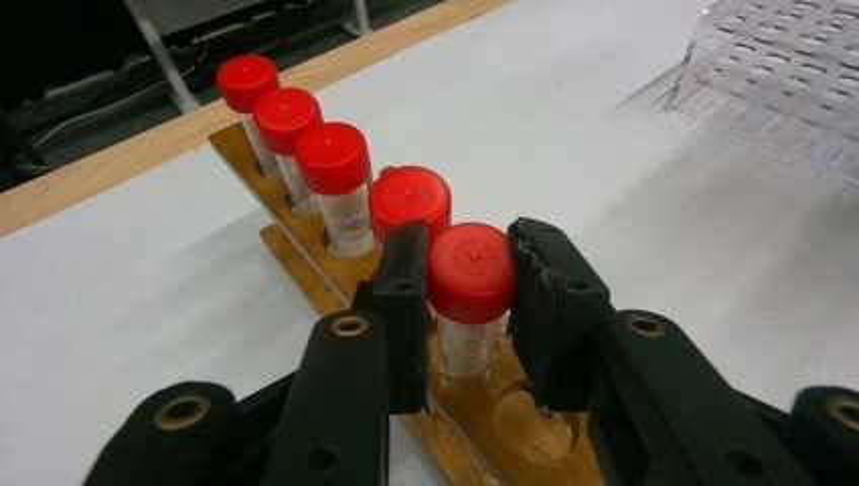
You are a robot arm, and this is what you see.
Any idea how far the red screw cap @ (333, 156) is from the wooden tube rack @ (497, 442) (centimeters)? It's about 9.0 cm.
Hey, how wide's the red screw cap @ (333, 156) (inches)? I'd estimate 0.8 in.
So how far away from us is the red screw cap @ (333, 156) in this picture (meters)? 0.126 m, roughly.
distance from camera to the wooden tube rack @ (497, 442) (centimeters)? Maybe 11.6 cm.
